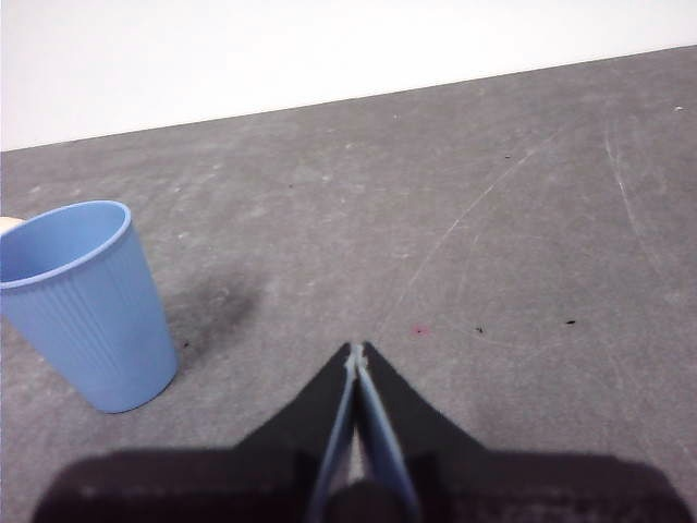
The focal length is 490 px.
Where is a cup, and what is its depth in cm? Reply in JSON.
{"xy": [83, 304], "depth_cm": 23.1}
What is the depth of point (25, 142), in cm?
81.2
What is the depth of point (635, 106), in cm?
51.4
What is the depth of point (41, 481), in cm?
25.8
